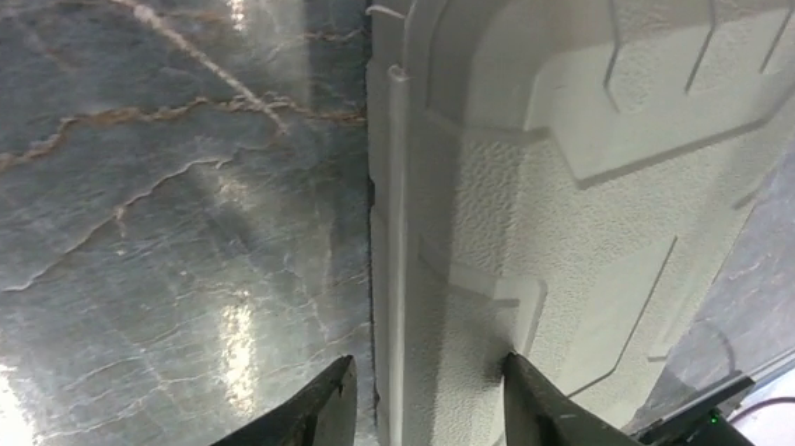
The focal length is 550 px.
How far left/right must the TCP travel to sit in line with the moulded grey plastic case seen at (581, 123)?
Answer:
2.9 cm right to line up with the moulded grey plastic case seen at (581, 123).
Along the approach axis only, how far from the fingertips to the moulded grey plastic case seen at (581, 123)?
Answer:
Roughly 0.8 cm ahead of the tips.
